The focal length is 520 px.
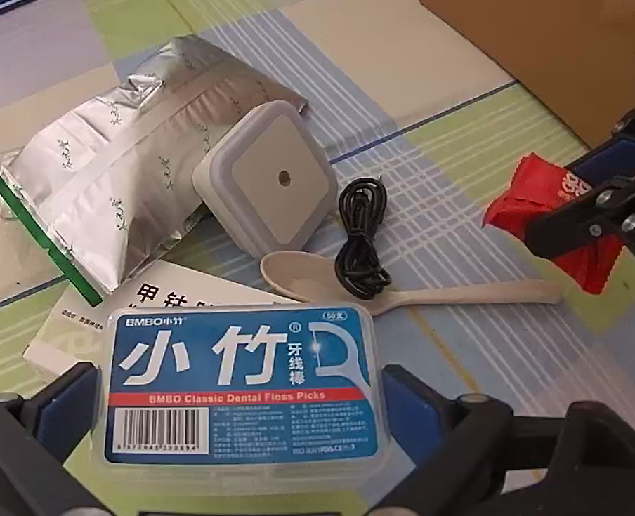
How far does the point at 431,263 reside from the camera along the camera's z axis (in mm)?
282

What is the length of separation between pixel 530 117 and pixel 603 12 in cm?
10.4

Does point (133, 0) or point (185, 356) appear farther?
point (133, 0)

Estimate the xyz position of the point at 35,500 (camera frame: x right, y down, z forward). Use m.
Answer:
(-0.038, 0.034, 0.060)

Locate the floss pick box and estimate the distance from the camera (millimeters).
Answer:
[241, 385], 127 millimeters

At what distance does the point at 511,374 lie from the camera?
0.25 meters

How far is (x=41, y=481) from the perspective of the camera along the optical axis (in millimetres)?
65

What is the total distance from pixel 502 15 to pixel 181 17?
264mm

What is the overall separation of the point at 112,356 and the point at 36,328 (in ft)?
0.48

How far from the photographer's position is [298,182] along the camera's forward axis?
26.1 centimetres

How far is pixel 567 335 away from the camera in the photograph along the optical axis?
25.9 centimetres

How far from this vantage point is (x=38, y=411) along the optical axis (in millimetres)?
94

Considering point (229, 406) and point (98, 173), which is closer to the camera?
point (229, 406)

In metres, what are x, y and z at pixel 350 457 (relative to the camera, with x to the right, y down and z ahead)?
(0.009, 0.047, 0.119)

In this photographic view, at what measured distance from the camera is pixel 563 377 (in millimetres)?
246

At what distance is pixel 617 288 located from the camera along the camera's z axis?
276 millimetres

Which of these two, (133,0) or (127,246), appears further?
(133,0)
